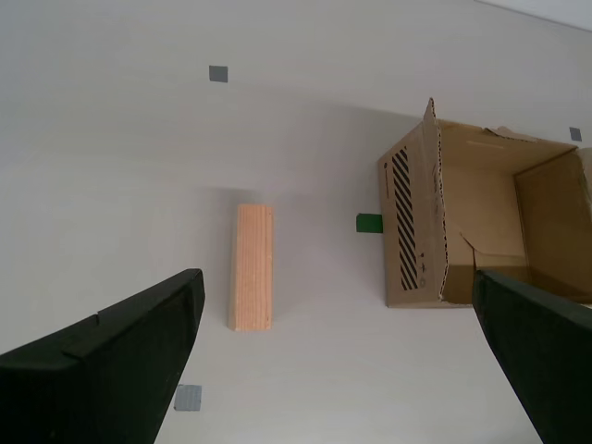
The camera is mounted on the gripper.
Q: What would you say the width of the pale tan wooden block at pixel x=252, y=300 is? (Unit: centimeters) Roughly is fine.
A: 4 centimeters
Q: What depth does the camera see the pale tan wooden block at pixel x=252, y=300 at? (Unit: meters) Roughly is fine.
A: 0.34 meters
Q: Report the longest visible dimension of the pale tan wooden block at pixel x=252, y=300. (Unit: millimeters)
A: 121 millimeters
